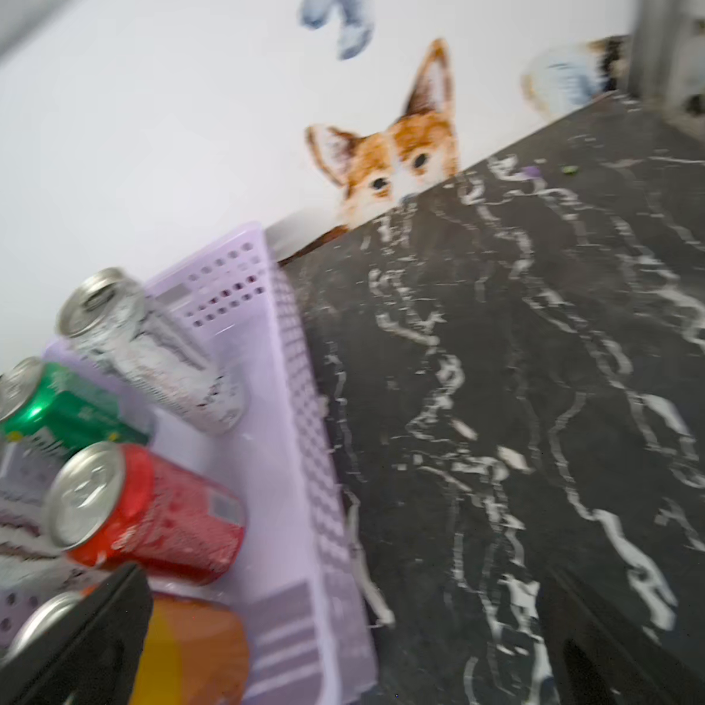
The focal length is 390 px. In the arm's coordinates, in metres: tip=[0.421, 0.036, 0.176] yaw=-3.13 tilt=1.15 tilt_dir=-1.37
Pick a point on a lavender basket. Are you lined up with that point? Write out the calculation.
Lavender basket: pixel (288, 586)
Going straight down, the gripper lands at: (461, 636)
Gap right in the picture ≈ -0.110 m
Gap up in the picture ≈ 0.028 m
Picture right, in the arm's axes = (cos(yaw), sin(yaw)) = (cos(-3.13), sin(-3.13)) = (-1.000, -0.012)
Picture up, in the arm's axes = (-sin(yaw), cos(yaw)) = (0.012, -1.000)
Move = gap right * picture right + gap up * picture up = -0.110 * (-1.000, -0.012) + 0.028 * (0.012, -1.000) = (0.110, -0.027) m
New position = tip + move = (0.421, 0.036) + (0.110, -0.027) = (0.531, 0.009) m
Distance to move = sqrt(0.110^2 + (-0.027)^2) = 0.113 m
Lined up (within 0.02 m)? 0.113 >= 0.02, so no
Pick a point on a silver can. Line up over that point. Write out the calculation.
Silver can: pixel (116, 326)
Going straight down, the gripper lands at: (461, 636)
Gap right in the picture ≈ -0.165 m
Gap up in the picture ≈ 0.147 m
Picture right, in the arm's axes = (cos(yaw), sin(yaw)) = (cos(-3.13), sin(-3.13)) = (-1.000, -0.012)
Picture up, in the arm's axes = (-sin(yaw), cos(yaw)) = (0.012, -1.000)
Move = gap right * picture right + gap up * picture up = -0.165 * (-1.000, -0.012) + 0.147 * (0.012, -1.000) = (0.167, -0.145) m
New position = tip + move = (0.421, 0.036) + (0.167, -0.145) = (0.588, -0.109) m
Distance to move = sqrt(0.167^2 + (-0.145)^2) = 0.221 m
Lined up before moving (within 0.02 m)? 0.221 >= 0.02, so no
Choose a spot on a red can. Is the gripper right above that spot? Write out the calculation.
Red can: pixel (127, 507)
Going straight down, the gripper lands at: (461, 636)
Gap right in the picture ≈ -0.147 m
Gap up in the picture ≈ 0.050 m
Picture right, in the arm's axes = (cos(yaw), sin(yaw)) = (cos(-3.13), sin(-3.13)) = (-1.000, -0.012)
Picture up, in the arm's axes = (-sin(yaw), cos(yaw)) = (0.012, -1.000)
Move = gap right * picture right + gap up * picture up = -0.147 * (-1.000, -0.012) + 0.050 * (0.012, -1.000) = (0.148, -0.048) m
New position = tip + move = (0.421, 0.036) + (0.148, -0.048) = (0.569, -0.012) m
Distance to move = sqrt(0.148^2 + (-0.048)^2) = 0.156 m
Lined up (within 0.02 m)? 0.156 >= 0.02, so no
